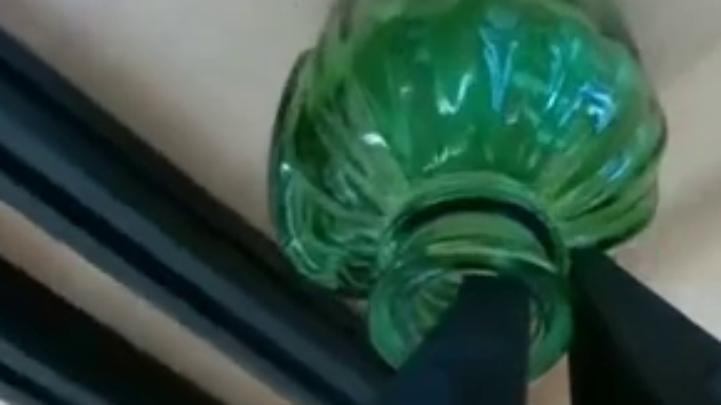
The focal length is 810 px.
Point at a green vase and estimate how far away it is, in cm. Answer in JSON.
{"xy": [471, 132], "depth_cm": 10.8}
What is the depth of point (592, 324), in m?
0.084
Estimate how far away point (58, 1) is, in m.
0.170
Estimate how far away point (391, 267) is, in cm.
10.4
